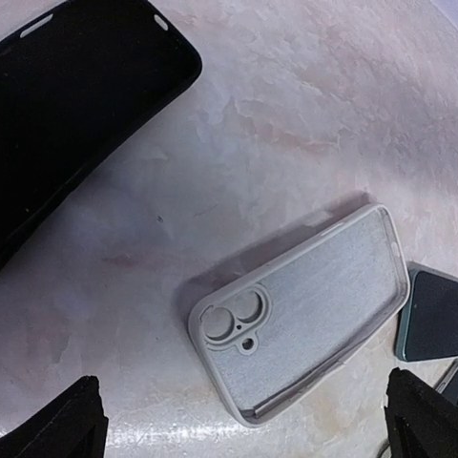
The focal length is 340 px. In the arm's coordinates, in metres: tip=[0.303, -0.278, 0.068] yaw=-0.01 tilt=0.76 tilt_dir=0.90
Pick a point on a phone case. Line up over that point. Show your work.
Phone case: at (274, 331)
Where the gripper would land: (176, 354)
Error right in the picture ≈ 0.054 m
Error up in the picture ≈ 0.007 m
Picture right, in the arm's axes = (cos(yaw), sin(yaw)) = (cos(-0.01), sin(-0.01)) = (1.000, -0.010)
Picture up, in the arm's axes = (-sin(yaw), cos(yaw)) = (0.010, 1.000)
Move = error right × picture right + error up × picture up = 0.054 × (1.000, -0.010) + 0.007 × (0.010, 1.000) = (0.054, 0.006) m
Goal = tip + move = (0.303, -0.278) + (0.054, 0.006) = (0.357, -0.272) m
Distance to move = √(0.054² + 0.006²) = 0.054 m
Lined up already (within 0.02 m)? 0.054 ≥ 0.02, so no
